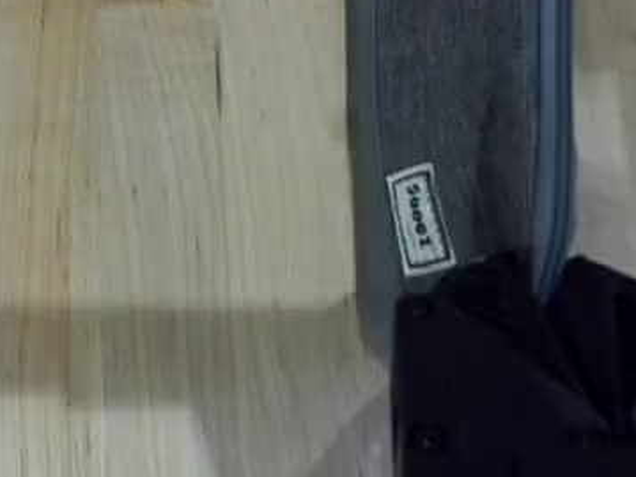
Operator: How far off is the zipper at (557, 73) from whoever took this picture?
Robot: about 19.5 cm
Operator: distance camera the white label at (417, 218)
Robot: about 22.5 cm
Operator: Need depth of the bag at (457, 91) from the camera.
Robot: about 21.8 cm
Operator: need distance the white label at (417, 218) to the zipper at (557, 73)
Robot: about 6.7 cm
